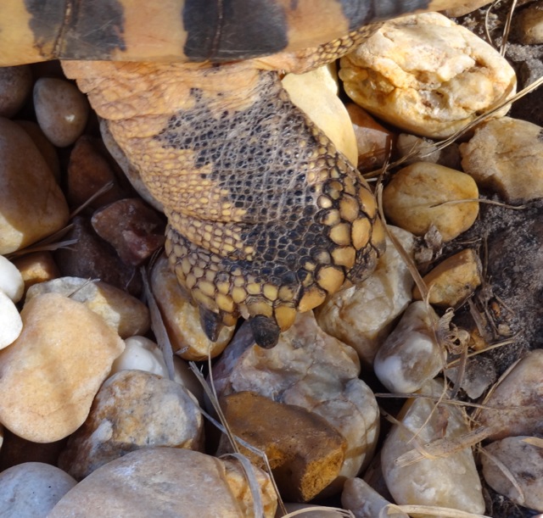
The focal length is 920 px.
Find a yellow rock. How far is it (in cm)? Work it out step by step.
Pixel: (431, 199)
Opposite edges: (383, 193), (478, 206)
Apparent size = √((478 - 383)² + (206 - 193)²) = 96 px
True size ≈ 2.5 cm
Depth = focal length · true size / apparent size = 920 · 2.5 / 96 = 24.0 cm
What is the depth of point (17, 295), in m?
0.22
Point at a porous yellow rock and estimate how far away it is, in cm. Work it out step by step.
Pixel: (426, 75)
Opposite edges: (341, 67), (514, 82)
Apparent size = √((514 - 341)² + (82 - 67)²) = 174 px
True size ≈ 4.6 cm
Depth = focal length · true size / apparent size = 920 · 4.6 / 174 = 24.3 cm
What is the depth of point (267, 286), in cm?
20.9
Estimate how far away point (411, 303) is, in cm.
23.4
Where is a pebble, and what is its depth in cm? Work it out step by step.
Pixel: (308, 384)
Opposite edges: (237, 335), (377, 431)
Apparent size = √((377 - 237)² + (431 - 335)²) = 170 px
True size ≈ 4.2 cm
Depth = focal length · true size / apparent size = 920 · 4.2 / 170 = 22.7 cm
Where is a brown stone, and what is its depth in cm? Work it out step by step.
Pixel: (287, 442)
Opposite edges: (226, 397), (334, 478)
Apparent size = √((334 - 226)² + (478 - 397)²) = 135 px
True size ≈ 3.0 cm
Depth = focal length · true size / apparent size = 920 · 3.0 / 135 = 20.4 cm
